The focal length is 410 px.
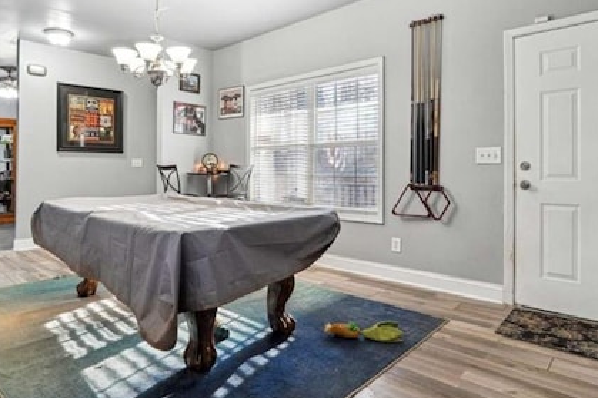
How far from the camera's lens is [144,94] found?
5.53m

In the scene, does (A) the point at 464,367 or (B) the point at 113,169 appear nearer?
(A) the point at 464,367

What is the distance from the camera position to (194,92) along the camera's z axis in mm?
5202

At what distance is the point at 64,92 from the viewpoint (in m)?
4.81

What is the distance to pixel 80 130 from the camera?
4.95 m

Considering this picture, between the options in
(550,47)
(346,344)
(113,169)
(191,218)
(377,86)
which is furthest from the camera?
(113,169)

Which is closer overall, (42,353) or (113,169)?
(42,353)

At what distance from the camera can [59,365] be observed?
1986 mm

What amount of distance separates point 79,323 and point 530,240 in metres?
3.10

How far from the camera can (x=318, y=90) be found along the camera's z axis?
166 inches

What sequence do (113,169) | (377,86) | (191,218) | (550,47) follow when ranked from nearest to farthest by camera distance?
(191,218), (550,47), (377,86), (113,169)

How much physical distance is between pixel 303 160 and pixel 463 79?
5.80 feet

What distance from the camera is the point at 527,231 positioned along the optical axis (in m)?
3.06

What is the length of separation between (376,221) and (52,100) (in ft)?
13.5

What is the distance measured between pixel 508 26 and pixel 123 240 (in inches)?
118

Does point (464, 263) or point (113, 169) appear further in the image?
point (113, 169)

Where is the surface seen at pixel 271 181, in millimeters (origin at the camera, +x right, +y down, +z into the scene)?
(-335, -210, 4767)

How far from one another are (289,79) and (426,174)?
72.8 inches

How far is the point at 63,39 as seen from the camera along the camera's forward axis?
430cm

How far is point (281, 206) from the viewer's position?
243cm

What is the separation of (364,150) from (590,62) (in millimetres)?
1753

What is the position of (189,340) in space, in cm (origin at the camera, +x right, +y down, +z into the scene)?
(-59, 75, 216)

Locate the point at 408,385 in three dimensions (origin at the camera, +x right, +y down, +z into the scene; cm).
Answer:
(49, 84, 196)
